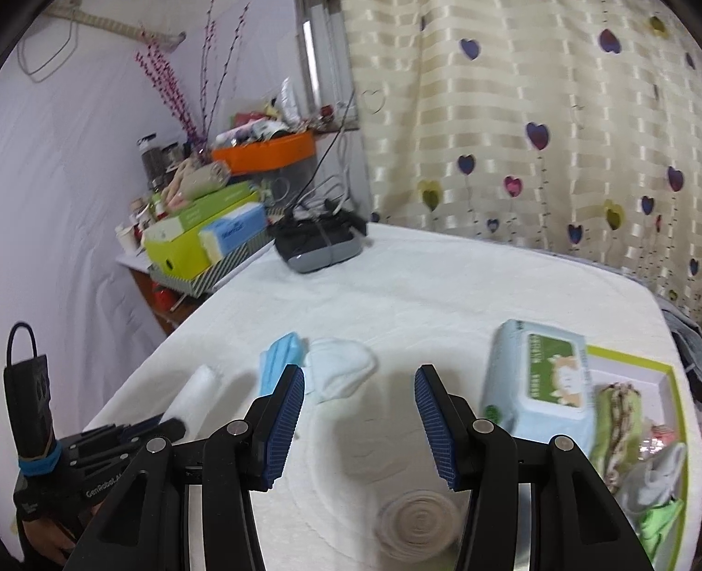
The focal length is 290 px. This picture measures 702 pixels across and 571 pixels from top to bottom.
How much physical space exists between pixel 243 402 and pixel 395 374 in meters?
0.164

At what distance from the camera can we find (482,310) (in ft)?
1.102

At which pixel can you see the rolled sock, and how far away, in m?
[416, 522], 0.106 m

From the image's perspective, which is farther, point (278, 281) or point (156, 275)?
point (156, 275)

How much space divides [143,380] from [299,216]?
352mm

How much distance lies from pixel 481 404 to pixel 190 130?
1064 mm

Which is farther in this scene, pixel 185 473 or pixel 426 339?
pixel 426 339

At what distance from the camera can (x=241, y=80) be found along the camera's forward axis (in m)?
0.712

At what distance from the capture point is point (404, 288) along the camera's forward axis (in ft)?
1.300

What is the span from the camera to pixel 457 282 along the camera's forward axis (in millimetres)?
388

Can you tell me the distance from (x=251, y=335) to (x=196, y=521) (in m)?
0.243

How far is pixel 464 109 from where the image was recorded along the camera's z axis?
47.7 cm

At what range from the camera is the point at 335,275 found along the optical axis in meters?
0.441

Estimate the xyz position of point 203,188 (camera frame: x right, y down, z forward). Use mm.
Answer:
(-349, -233, 584)

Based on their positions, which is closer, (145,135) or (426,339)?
(426,339)

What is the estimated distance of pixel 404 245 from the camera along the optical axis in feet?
1.613

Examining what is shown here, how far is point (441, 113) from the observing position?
0.499 m

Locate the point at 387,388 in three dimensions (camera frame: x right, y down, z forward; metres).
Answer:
(0.036, 0.101, 0.267)
